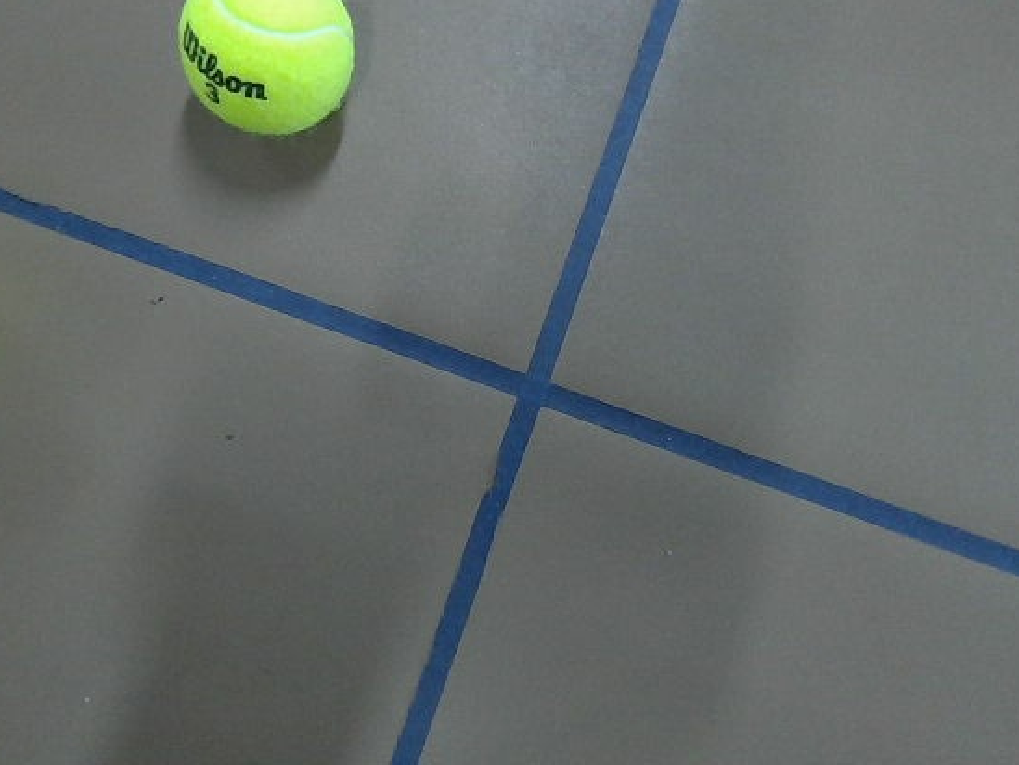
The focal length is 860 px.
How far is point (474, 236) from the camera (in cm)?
36.4
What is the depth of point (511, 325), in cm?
35.8
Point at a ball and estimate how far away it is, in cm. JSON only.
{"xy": [268, 51], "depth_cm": 31.2}
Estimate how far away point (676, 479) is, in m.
0.348
